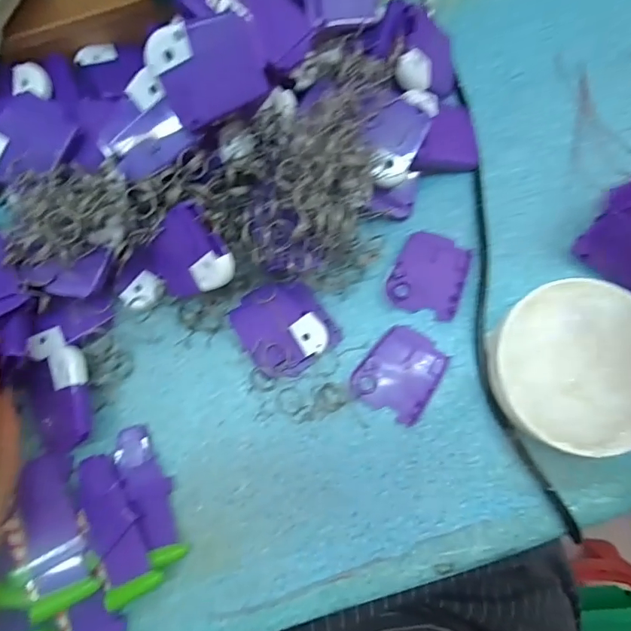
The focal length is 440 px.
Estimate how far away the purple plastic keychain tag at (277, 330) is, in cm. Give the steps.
Edge pixels: (250, 291), (307, 366)
Physical span ~ 6.5 cm
Span in the image = sqrt((307 - 250)**2 + (366 - 291)**2) = 94 px
Distance from the camera = focal length * physical span / span in the image = 440 * 6.5 / 94 = 30.4 cm
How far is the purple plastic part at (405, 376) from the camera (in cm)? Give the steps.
Edge pixels: (418, 331), (374, 409)
Physical span ~ 6.1 cm
Span in the image = sqrt((418 - 374)**2 + (409 - 331)**2) = 90 px
Distance from the camera = focal length * physical span / span in the image = 440 * 6.1 / 90 = 29.8 cm
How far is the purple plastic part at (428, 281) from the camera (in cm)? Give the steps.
Edge pixels: (433, 232), (410, 312)
Physical span ~ 5.9 cm
Span in the image = sqrt((433 - 410)**2 + (312 - 232)**2) = 83 px
Distance from the camera = focal length * physical span / span in the image = 440 * 5.9 / 83 = 31.3 cm
